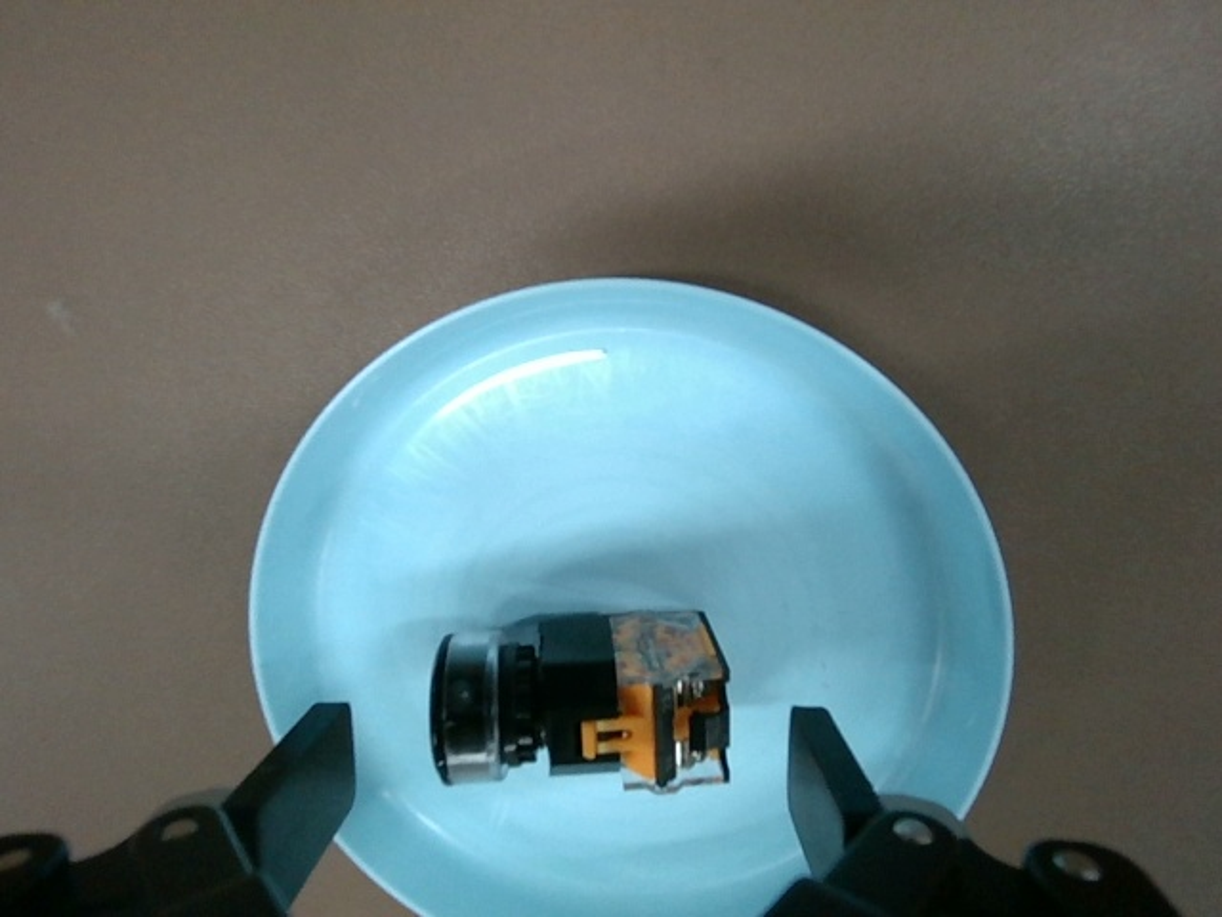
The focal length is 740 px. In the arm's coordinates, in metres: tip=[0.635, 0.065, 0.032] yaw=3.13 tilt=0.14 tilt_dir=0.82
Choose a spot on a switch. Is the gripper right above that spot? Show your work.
Switch: at (581, 696)
Where the gripper would land: (570, 746)
Offset right in the picture ≈ 0.002 m
Offset up in the picture ≈ 0.010 m
Picture right, in the arm's axes = (cos(yaw), sin(yaw)) = (cos(3.13), sin(3.13)) = (-1.000, 0.012)
Picture up, in the arm's axes = (-sin(yaw), cos(yaw)) = (-0.012, -1.000)
Move = offset right × picture right + offset up × picture up = 0.002 × (-1.000, 0.012) + 0.010 × (-0.012, -1.000) = (-0.002, -0.010) m
Target = tip + move = (0.635, 0.065) + (-0.002, -0.010) = (0.633, 0.055) m
Length of the move = √((-0.002)² + (-0.010)²) = 0.010 m
Lined up (within 0.02 m)? 0.010 < 0.02, so yes
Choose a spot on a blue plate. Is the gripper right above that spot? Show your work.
Blue plate: at (573, 438)
Where the gripper would land: (570, 746)
Offset right in the picture ≈ -0.002 m
Offset up in the picture ≈ 0.064 m
Picture right, in the arm's axes = (cos(yaw), sin(yaw)) = (cos(3.13), sin(3.13)) = (-1.000, 0.012)
Picture up, in the arm's axes = (-sin(yaw), cos(yaw)) = (-0.012, -1.000)
Move = offset right × picture right + offset up × picture up = -0.002 × (-1.000, 0.012) + 0.064 × (-0.012, -1.000) = (0.001, -0.064) m
Target = tip + move = (0.635, 0.065) + (0.001, -0.064) = (0.636, 0.001) m
Length of the move = √(0.001² + (-0.064)²) = 0.064 m
Lined up (within 0.02 m)? 0.064 ≥ 0.02, so no
